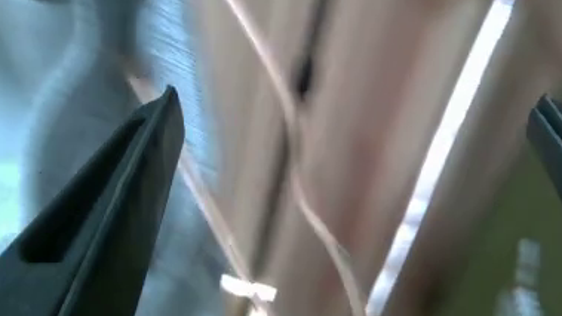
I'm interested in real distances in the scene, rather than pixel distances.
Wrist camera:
| d(the spot at pixel (518, 208), the spot at pixel (558, 255)) | 109 mm |
| the spot at pixel (509, 211) depth from viewpoint | 538 mm |
| the spot at pixel (558, 255) camera depth | 414 mm |
